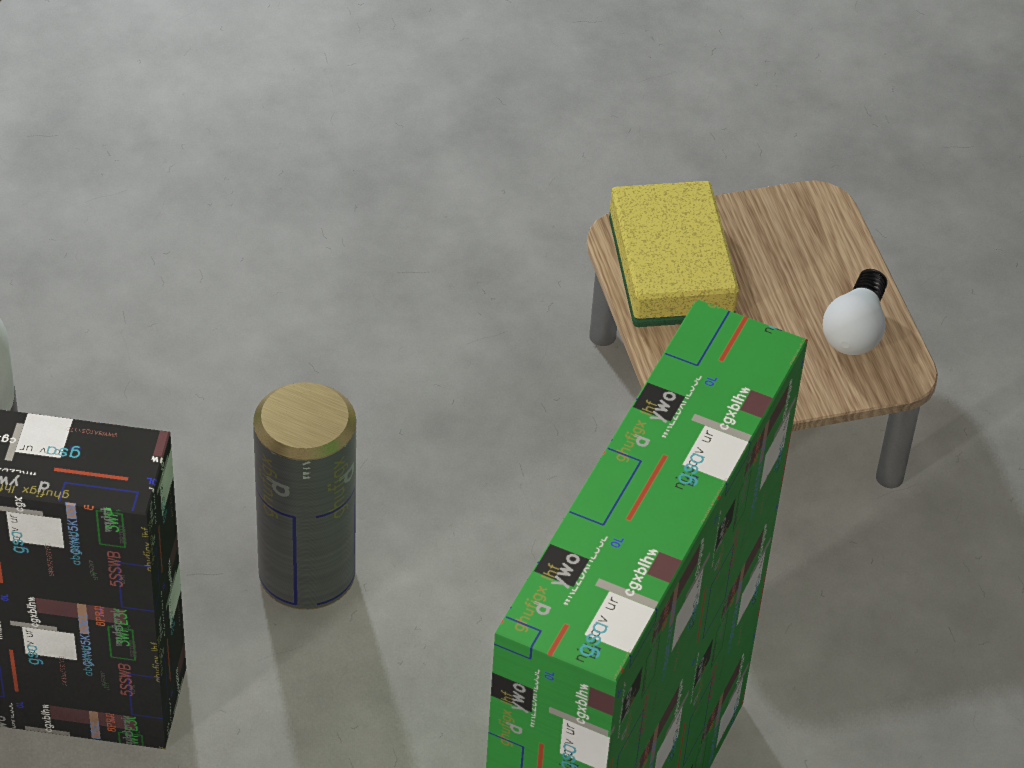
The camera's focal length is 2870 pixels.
- the bulb at (857, 315) width (real): 0.03 m.
- the can at (305, 494) width (real): 0.05 m.
- straight-line distance the can at (305, 494) to the box at (656, 566): 0.31 m.
- farther of the sponge at (671, 250) and the box at (656, 566): The sponge.
